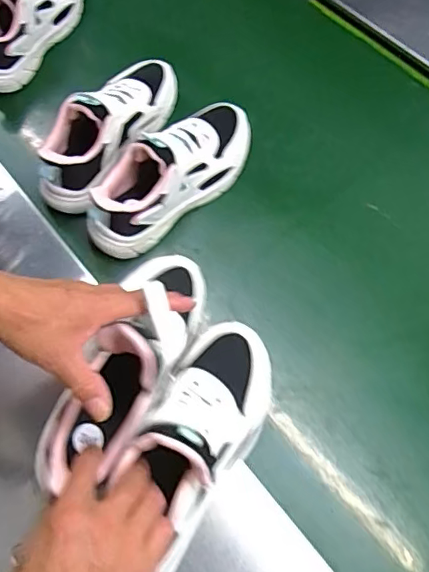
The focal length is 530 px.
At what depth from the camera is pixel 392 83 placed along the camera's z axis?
767mm

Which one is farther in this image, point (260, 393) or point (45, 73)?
point (45, 73)

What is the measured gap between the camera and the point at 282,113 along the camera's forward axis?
0.74 m

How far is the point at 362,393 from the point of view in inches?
24.86

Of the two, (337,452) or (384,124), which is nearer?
(337,452)

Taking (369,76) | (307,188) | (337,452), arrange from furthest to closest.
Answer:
(369,76)
(307,188)
(337,452)

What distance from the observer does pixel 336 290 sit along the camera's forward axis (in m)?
0.67

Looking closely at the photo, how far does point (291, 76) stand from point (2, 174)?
1.486 ft

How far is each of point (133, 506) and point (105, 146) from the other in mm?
378

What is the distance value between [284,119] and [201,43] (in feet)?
0.67

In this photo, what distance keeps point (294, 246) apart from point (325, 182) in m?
0.10

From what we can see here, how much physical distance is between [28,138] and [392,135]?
550 mm

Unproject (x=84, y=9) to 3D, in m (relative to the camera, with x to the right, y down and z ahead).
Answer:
(-0.212, -0.454, 0.787)

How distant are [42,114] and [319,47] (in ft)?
1.49

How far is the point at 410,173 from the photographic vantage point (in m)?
0.71

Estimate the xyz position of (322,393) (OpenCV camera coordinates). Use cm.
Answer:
(11.6, 11.1, 62.8)

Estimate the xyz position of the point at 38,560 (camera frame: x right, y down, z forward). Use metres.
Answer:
(-0.123, 0.184, 0.401)

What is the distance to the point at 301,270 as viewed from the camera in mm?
670

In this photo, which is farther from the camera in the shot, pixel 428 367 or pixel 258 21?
pixel 258 21

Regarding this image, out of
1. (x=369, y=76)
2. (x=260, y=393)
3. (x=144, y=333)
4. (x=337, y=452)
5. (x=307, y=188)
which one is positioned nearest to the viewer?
(x=144, y=333)

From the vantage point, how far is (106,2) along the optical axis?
0.81m

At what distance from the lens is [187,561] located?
0.54 meters

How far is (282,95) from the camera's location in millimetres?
763
